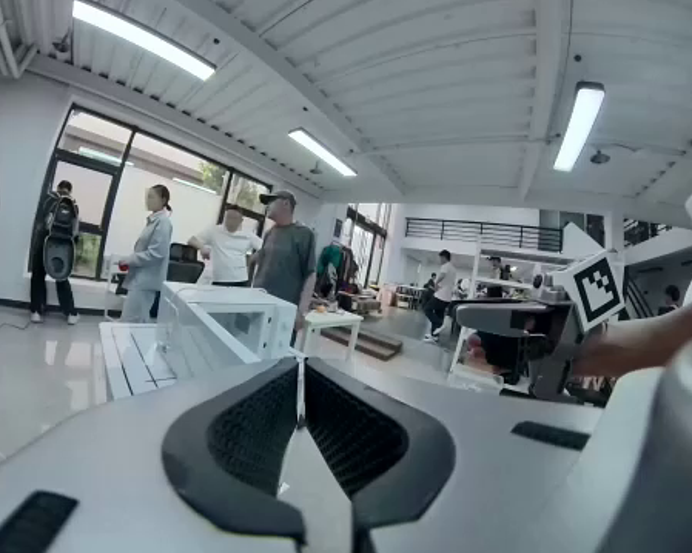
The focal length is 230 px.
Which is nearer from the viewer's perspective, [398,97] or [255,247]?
[398,97]

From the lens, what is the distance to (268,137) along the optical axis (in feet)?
9.607

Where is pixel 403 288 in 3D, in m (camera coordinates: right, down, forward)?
(1.420, 0.317, 5.876)

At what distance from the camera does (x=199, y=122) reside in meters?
2.451

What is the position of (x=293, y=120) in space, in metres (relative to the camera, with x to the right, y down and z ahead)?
(-0.599, -1.936, 2.442)

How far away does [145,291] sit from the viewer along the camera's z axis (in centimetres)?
140.0

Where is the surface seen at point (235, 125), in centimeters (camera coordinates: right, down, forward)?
(-151.0, -212.1, 258.9)

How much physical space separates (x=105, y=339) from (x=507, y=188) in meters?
4.795

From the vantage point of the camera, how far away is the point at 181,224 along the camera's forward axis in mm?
3017

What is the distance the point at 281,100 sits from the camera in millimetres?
2047

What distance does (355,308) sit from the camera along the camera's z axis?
505.4 centimetres

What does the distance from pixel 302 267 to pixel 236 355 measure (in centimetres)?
122.4

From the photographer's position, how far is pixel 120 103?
1553 mm

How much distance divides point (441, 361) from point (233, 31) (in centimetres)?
478.3

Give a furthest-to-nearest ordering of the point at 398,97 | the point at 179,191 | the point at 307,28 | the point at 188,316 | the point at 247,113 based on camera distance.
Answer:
the point at 179,191, the point at 247,113, the point at 398,97, the point at 307,28, the point at 188,316

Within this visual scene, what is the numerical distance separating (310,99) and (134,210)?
2797mm

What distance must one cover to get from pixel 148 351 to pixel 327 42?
226.6cm

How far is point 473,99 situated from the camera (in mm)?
1702

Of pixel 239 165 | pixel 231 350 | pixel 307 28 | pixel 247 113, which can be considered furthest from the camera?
pixel 239 165

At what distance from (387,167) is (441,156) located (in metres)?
0.854

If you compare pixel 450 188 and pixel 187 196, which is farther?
pixel 450 188

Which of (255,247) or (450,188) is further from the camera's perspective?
(450,188)

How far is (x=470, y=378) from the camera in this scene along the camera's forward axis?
2.970 m
